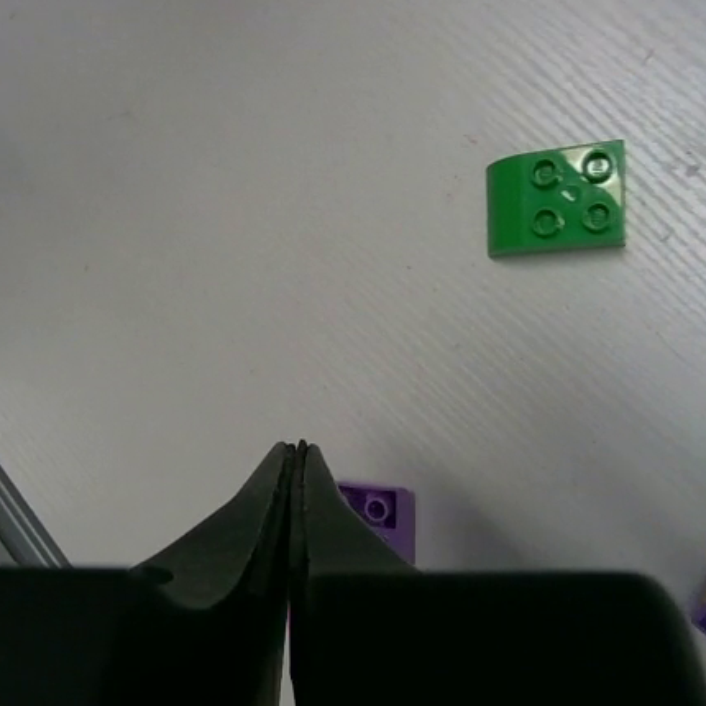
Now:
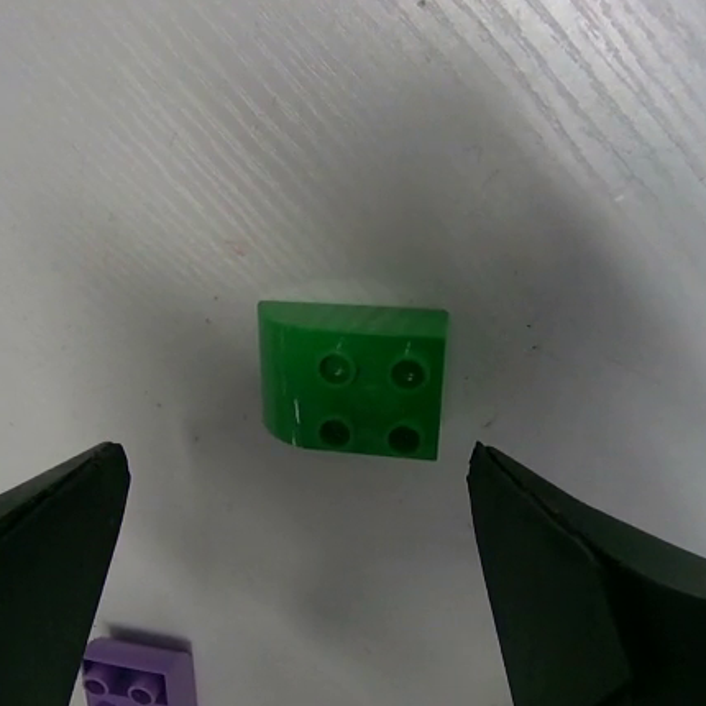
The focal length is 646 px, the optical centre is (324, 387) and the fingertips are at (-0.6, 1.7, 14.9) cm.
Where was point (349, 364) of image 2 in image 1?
[553, 165]
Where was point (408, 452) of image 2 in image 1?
[601, 230]
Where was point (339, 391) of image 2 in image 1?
[546, 191]
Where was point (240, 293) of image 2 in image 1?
[474, 165]
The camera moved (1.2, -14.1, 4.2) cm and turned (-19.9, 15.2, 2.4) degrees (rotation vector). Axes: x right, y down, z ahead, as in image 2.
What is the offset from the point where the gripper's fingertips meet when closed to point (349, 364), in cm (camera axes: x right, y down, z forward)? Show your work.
In image 1: (553, 165)
Lens distortion: small
Corrected for the turn = (553, 165) rotated by (19.9, -15.2, -2.4) degrees = (383, -117)
Shift in y = -117 - 364 = -481 px
Pixels from centre = -117 - 387 = -504 px
Depth = (focal length × move down - pixels from centre × move ahead) / shift = (646 × (-14.1) - (-504) × 4.2) / (-481) = (-9108.6 - (-2116.8)) / (-481) = -6991.8 / (-481) = 14.5 cm
Right of the camera = (x - centre x) × depth / focal length = (349 - 324) × 14.5 / 646 = 0.6 cm
Down from the camera = (y - centre y) × depth / focal length = (364 - 387) × 14.5 / 646 = -0.5 cm
From the fingertips = (right, down, depth) - fingertips = (0.6, -0.5, 14.5) - (-0.6, 1.7, 14.9) = (1.2, -2.2, -0.4) cm
Between the fingers? maybe
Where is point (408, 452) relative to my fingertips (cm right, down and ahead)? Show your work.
In image 1: (601, 230)
Lens distortion: small
Corrected for the turn = (601, 230) rotated by (19.9, -15.2, -2.4) degrees = (429, -27)
Shift in y = -27 - 452 = -479 px
Pixels from centre = -27 - 387 = -414 px
Depth = (focal length × move down - pixels from centre × move ahead) / shift = (646 × (-14.1) - (-414) × 4.2) / (-479) = (-9108.6 - (-1738.8)) / (-479) = -7369.8 / (-479) = 15.4 cm
Right of the camera = (x - centre x) × depth / focal length = (408 - 324) × 15.4 / 646 = 2.0 cm
Down from the camera = (y - centre y) × depth / focal length = (452 - 387) × 15.4 / 646 = 1.5 cm
From the fingertips = (right, down, depth) - fingertips = (2.0, 1.5, 15.4) - (-0.6, 1.7, 14.9) = (2.6, -0.2, 0.5) cm
Between the fingers? maybe
